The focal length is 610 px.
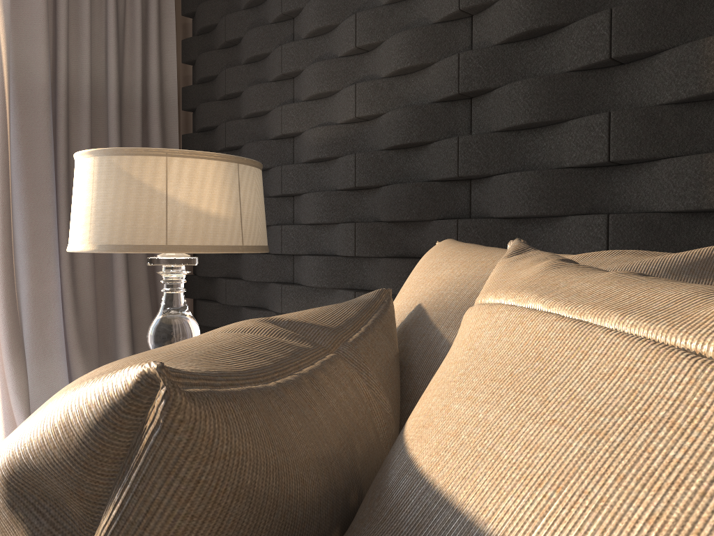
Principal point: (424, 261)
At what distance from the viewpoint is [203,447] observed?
22cm

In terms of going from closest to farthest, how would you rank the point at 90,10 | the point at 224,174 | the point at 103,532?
the point at 103,532 → the point at 224,174 → the point at 90,10

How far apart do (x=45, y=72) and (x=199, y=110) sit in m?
0.54

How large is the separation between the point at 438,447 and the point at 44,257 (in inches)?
94.4

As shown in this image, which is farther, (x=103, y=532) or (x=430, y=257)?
(x=430, y=257)

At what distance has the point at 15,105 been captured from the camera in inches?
87.5

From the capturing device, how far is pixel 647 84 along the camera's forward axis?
3.84 ft

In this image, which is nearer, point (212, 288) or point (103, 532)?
point (103, 532)

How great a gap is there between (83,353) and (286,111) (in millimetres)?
1215

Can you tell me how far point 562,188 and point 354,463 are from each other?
3.28ft

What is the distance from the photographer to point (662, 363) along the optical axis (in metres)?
0.25

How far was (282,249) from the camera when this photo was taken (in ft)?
6.73

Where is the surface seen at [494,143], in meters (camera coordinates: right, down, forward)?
(0.16, -0.27, 1.42)

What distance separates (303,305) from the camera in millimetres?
2002

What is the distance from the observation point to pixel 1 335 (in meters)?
2.10

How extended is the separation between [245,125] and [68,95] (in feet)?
2.40

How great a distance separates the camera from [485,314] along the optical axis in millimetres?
397

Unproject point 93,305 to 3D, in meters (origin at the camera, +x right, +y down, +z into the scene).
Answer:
(-1.28, 0.17, 2.38)

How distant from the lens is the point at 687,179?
1.09 metres

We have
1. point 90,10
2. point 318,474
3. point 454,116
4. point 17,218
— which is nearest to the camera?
point 318,474

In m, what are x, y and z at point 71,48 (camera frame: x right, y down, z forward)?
(-1.37, -0.83, 2.39)

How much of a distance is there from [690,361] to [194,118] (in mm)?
2689

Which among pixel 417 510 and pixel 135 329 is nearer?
pixel 417 510
